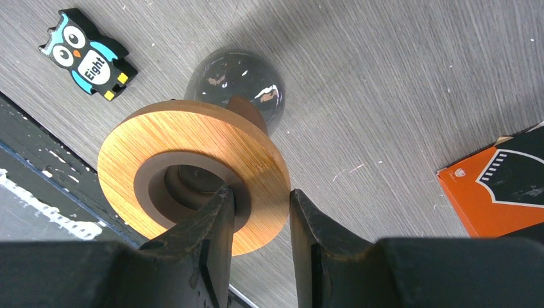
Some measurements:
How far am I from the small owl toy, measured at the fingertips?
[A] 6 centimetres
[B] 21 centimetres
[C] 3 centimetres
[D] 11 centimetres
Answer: B
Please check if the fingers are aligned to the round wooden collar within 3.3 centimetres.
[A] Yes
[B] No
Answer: B
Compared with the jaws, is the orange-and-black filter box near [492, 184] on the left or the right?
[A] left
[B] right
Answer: B
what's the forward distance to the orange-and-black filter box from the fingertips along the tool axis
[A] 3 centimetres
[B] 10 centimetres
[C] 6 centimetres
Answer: C
